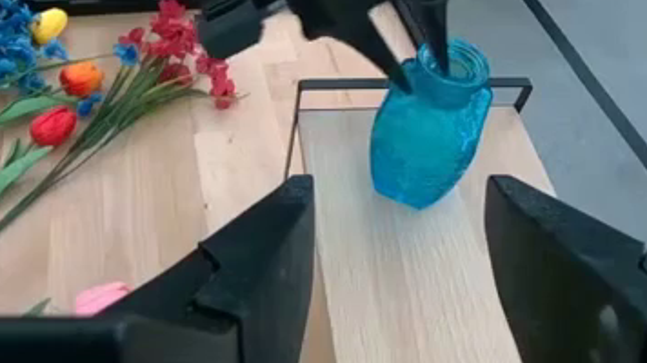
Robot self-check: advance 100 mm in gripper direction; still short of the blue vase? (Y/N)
Y
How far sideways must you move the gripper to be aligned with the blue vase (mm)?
right: 44 mm
